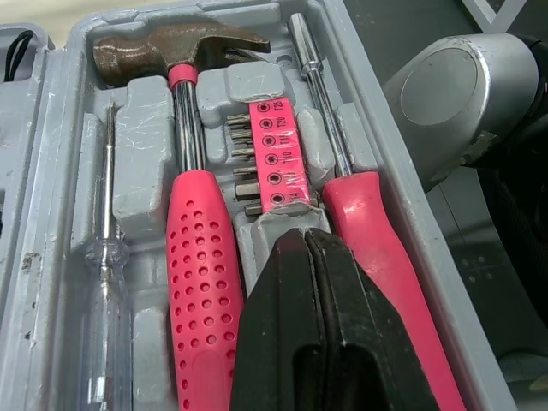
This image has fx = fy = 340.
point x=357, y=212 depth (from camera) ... 10.5 cm
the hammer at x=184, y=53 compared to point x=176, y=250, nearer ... Point x=176, y=250
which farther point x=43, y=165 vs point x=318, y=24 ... Point x=318, y=24
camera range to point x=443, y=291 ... 9.4 cm
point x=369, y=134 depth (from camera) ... 12.1 cm
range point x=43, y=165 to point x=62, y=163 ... 0.6 cm
